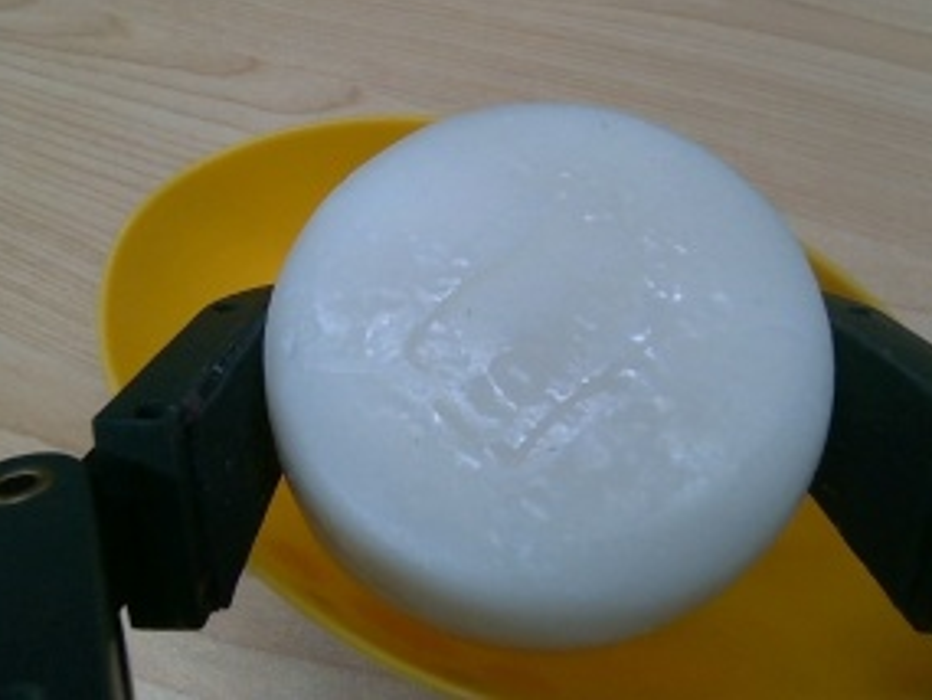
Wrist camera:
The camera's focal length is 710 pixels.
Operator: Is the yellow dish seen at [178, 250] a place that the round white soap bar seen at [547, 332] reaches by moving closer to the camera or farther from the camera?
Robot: Farther.
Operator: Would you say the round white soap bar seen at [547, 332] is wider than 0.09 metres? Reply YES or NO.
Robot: NO.
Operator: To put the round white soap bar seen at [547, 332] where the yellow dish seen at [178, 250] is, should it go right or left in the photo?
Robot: Left.
